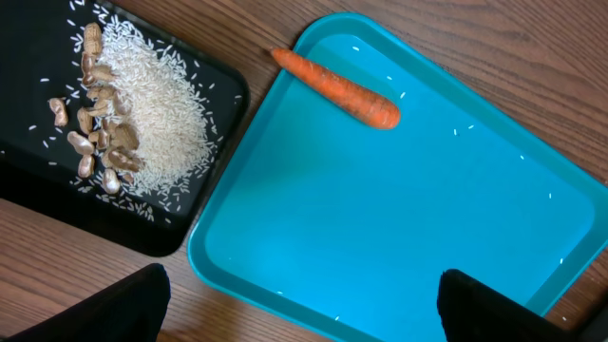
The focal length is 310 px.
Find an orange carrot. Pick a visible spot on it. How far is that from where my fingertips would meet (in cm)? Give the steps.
Where the fingertips would meet: pixel (301, 281), depth ≈ 9.5 cm
Orange carrot: pixel (366, 104), depth ≈ 27.0 cm
Ahead = object depth - fingertip depth = 27.0 - 9.5 = 17.5 cm
Right of the fingertips ≈ 5.5 cm
Down from the fingertips ≈ -9.2 cm
Straight-line distance = sqrt(ahead^2 + right^2 + down^2) = sqrt(17.5^2 + 5.5^2 + (-9.2)^2) = 20.5 cm
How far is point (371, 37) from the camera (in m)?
0.274
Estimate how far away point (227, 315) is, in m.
0.350
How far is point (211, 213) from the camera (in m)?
0.311
